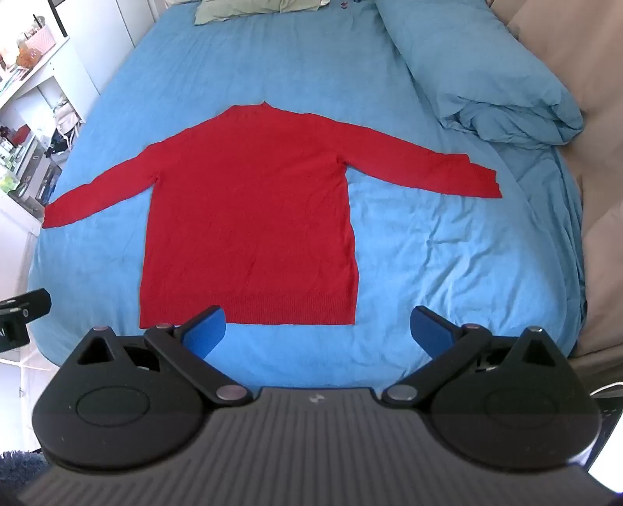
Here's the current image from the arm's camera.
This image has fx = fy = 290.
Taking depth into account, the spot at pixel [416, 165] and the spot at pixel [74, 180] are 105 centimeters apart.
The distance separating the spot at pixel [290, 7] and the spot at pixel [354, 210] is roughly 116 centimeters.
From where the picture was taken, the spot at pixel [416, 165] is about 67 centimeters away.
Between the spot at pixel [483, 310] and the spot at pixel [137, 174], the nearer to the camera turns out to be the spot at pixel [483, 310].
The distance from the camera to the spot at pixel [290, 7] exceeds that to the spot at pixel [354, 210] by 39 centimeters.
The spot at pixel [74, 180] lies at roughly 67 centimeters from the camera.
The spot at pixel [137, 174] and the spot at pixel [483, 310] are 92 centimeters apart.
